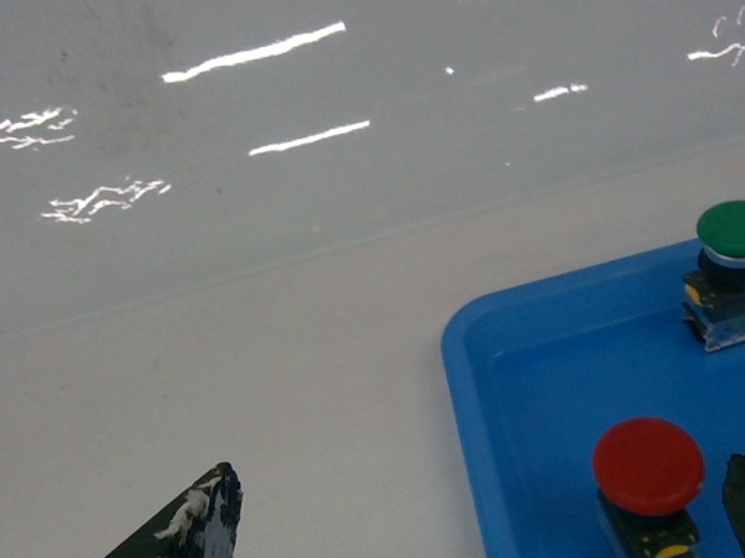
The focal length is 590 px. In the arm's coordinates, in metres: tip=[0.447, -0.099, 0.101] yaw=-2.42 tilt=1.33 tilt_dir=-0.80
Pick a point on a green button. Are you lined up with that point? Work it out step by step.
Green button: pixel (741, 227)
Spot straight below the gripper: below the picture
Gap right in the picture ~ 0.118 m
Gap up in the picture ~ 0.180 m
Picture right, in the arm's axes = (cos(yaw), sin(yaw)) = (cos(-2.42), sin(-2.42)) = (-0.751, -0.661)
Picture up, in the arm's axes = (-sin(yaw), cos(yaw)) = (0.661, -0.751)
Move = gap right * picture right + gap up * picture up = 0.118 * (-0.751, -0.661) + 0.180 * (0.661, -0.751) = (0.030, -0.213) m
Target = tip + move = (0.447, -0.099) + (0.030, -0.213) = (0.477, -0.312) m
Length of the move = sqrt(0.030**2 + (-0.213)**2) = 0.215 m
Lined up (within 0.02 m)? 0.215 >= 0.02, so no
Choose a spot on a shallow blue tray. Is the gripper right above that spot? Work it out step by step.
Shallow blue tray: pixel (553, 359)
Spot straight below the gripper: below the picture
Gap right in the picture ~ 0.024 m
Gap up in the picture ~ 0.184 m
Picture right, in the arm's axes = (cos(yaw), sin(yaw)) = (cos(-2.42), sin(-2.42)) = (-0.751, -0.661)
Picture up, in the arm's axes = (-sin(yaw), cos(yaw)) = (0.661, -0.751)
Move = gap right * picture right + gap up * picture up = 0.024 * (-0.751, -0.661) + 0.184 * (0.661, -0.751) = (0.104, -0.154) m
Target = tip + move = (0.447, -0.099) + (0.104, -0.154) = (0.551, -0.253) m
Length of the move = sqrt(0.104**2 + (-0.154)**2) = 0.186 m
Lined up (within 0.02 m)? 0.186 >= 0.02, so no
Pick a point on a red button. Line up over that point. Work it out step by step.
Red button: pixel (647, 462)
Spot straight below the gripper: below the picture
Gap right in the picture ~ 0.046 m
Gap up in the picture ~ 0.064 m
Picture right, in the arm's axes = (cos(yaw), sin(yaw)) = (cos(-2.42), sin(-2.42)) = (-0.751, -0.661)
Picture up, in the arm's axes = (-sin(yaw), cos(yaw)) = (0.661, -0.751)
Move = gap right * picture right + gap up * picture up = 0.046 * (-0.751, -0.661) + 0.064 * (0.661, -0.751) = (0.008, -0.078) m
Target = tip + move = (0.447, -0.099) + (0.008, -0.078) = (0.455, -0.177) m
Length of the move = sqrt(0.008**2 + (-0.078)**2) = 0.078 m
Already lined up (within 0.02 m)? 0.078 >= 0.02, so no
